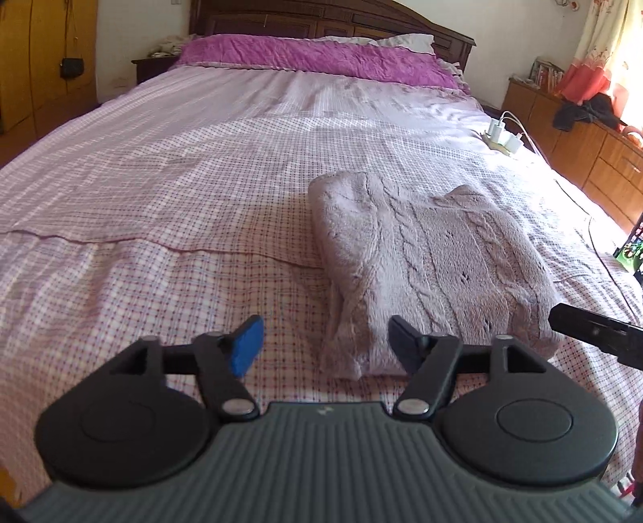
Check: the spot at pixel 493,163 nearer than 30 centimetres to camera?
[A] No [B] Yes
[A]

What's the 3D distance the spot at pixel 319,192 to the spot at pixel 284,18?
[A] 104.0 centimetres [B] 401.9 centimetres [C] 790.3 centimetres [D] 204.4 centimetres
[D]

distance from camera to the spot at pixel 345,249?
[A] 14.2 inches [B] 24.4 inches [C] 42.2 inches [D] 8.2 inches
[D]

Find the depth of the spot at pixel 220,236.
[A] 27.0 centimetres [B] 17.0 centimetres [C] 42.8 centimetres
[A]

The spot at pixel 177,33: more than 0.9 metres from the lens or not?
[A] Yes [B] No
[A]

